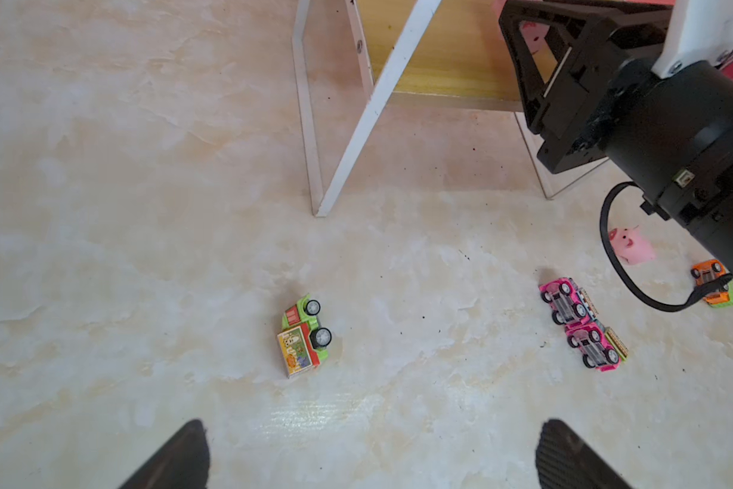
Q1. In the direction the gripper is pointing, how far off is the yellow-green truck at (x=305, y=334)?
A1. 162 millimeters or so.

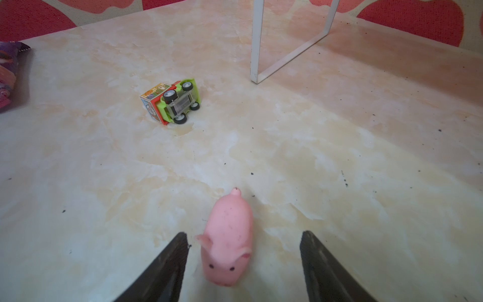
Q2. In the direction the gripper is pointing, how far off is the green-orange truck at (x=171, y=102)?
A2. 104 millimeters or so.

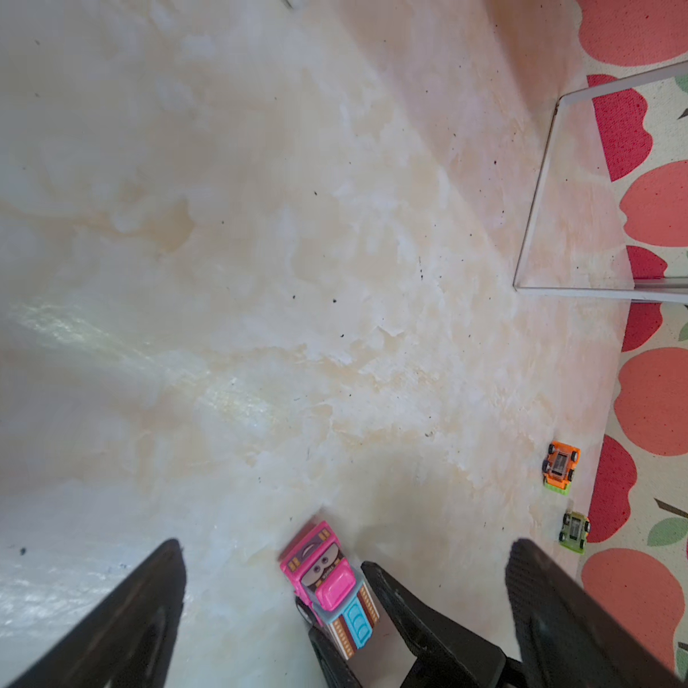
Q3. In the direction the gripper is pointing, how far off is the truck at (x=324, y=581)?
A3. 55 millimeters or so.

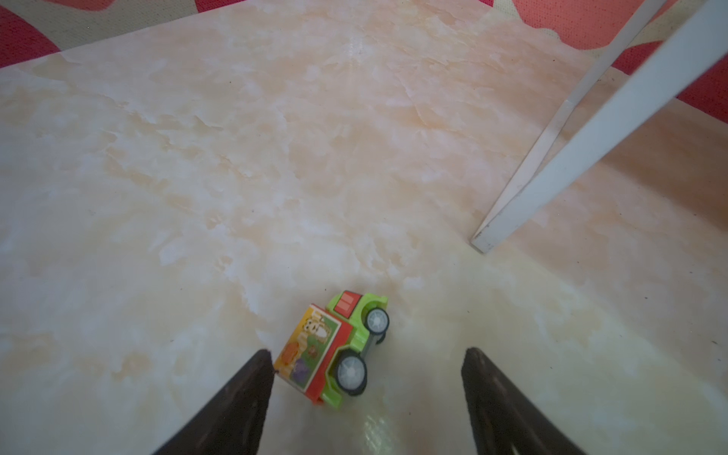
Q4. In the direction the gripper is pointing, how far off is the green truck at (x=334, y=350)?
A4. 11 millimeters or so.

